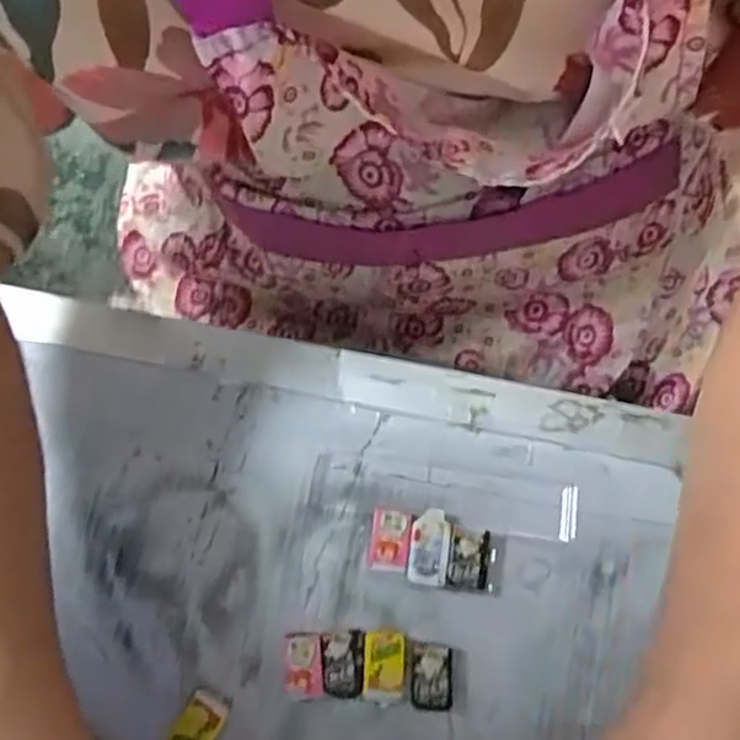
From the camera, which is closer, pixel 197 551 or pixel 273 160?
pixel 273 160

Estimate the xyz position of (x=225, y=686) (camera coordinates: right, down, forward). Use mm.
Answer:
(-61, 134, 330)

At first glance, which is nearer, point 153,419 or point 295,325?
point 153,419

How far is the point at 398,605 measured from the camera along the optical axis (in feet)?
1.114

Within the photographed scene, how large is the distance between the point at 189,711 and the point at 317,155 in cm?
23.0

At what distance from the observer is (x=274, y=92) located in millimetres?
255

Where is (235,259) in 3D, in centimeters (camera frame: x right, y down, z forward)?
(-7.1, -5.8, 40.8)

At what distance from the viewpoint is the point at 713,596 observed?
0.812 ft

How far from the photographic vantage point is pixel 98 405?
369mm

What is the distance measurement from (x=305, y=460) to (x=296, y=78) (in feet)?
0.557

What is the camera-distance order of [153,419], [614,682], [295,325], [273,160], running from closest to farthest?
[273,160] < [614,682] < [153,419] < [295,325]

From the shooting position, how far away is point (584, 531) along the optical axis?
1.143ft

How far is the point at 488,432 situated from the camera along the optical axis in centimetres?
35.9

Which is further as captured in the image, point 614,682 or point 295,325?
point 295,325

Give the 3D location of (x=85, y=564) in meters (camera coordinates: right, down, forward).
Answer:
(-0.125, 0.086, 0.343)

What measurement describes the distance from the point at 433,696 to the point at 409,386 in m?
0.135

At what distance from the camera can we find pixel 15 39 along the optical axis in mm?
229

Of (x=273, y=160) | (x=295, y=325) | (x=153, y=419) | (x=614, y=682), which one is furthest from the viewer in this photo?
(x=295, y=325)

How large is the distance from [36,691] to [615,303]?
31.4 cm

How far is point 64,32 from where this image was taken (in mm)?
232

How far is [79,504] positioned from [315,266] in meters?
0.155

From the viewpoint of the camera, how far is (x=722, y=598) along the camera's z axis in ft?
0.805

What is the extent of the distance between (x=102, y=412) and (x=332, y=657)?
155 mm
